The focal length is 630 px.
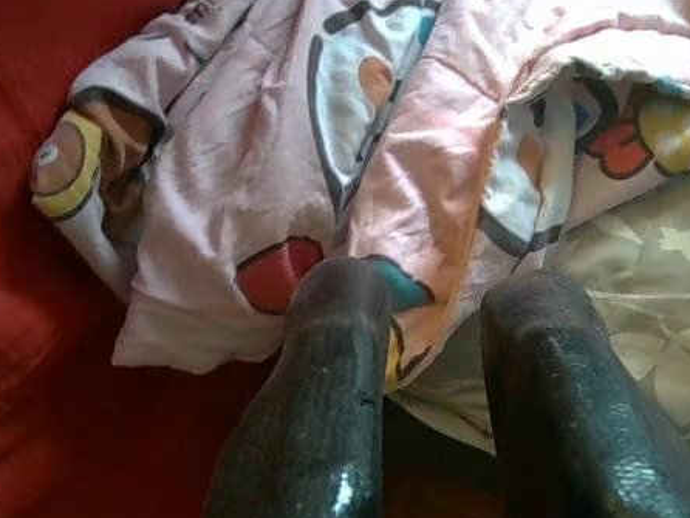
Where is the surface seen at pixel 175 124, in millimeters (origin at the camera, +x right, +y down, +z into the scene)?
(-103, -81, 391)

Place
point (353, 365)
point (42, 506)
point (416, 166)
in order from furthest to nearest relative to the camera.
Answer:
point (42, 506) > point (416, 166) > point (353, 365)

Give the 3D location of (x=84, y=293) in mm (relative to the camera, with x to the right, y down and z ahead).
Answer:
(-162, 22, 401)

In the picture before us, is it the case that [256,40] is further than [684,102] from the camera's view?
Yes

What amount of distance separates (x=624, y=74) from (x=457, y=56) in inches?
4.59

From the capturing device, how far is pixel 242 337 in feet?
1.317

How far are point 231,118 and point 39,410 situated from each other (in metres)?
0.218

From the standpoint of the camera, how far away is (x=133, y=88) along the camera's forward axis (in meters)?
0.373

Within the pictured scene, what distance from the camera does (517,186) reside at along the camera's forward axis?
0.315m

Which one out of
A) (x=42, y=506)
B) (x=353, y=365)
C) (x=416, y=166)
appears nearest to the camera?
(x=353, y=365)

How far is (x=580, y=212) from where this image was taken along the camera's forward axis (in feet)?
1.146

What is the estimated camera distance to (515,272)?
1.080 feet

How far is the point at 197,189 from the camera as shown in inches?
14.67

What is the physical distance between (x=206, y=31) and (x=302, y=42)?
6.3 centimetres

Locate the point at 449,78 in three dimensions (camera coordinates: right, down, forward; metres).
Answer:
(0.066, -0.113, 0.393)

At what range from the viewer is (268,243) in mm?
370

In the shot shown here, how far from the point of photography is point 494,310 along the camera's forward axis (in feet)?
0.268

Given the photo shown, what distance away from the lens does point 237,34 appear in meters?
0.408

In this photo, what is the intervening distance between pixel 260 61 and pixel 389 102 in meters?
0.084

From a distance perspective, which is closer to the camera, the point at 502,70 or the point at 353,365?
the point at 353,365

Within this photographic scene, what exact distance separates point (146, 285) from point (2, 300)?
0.072 m

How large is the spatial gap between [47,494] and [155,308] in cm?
17.1
